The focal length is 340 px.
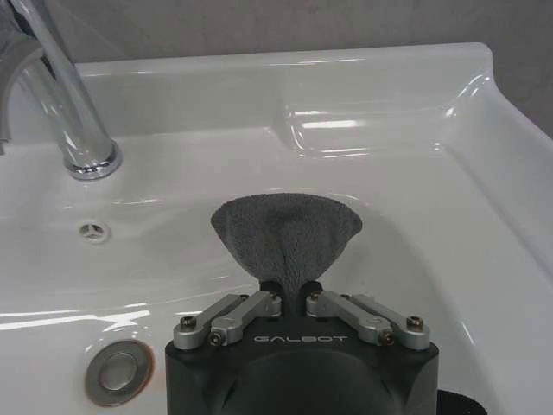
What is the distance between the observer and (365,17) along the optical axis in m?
0.320

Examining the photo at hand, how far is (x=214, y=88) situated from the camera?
324 mm

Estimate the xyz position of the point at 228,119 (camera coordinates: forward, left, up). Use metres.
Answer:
(0.345, 0.045, 0.093)

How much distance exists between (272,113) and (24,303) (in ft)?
1.003

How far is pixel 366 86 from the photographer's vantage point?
336mm

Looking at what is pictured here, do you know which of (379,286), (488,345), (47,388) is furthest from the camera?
(47,388)

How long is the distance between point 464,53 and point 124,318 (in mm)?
438

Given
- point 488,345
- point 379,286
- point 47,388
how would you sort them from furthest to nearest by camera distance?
point 47,388 > point 379,286 > point 488,345

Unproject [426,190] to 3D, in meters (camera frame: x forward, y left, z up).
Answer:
(0.306, -0.141, 0.017)

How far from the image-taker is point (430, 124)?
0.350 meters

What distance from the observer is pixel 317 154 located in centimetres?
33.3

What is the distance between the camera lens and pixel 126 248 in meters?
0.314

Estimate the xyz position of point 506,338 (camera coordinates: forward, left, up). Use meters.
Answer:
(0.220, -0.156, -0.085)

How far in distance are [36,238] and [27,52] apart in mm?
158

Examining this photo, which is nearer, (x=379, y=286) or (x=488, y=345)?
(x=488, y=345)

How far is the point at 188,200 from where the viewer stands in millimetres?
300

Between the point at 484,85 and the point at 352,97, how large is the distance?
13.5cm

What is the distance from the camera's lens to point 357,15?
319mm

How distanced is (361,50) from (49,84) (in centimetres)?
27.5

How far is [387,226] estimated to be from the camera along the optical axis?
28.0 cm

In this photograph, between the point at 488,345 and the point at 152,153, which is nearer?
the point at 488,345

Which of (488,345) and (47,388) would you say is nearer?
(488,345)

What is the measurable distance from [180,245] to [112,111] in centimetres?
14.4
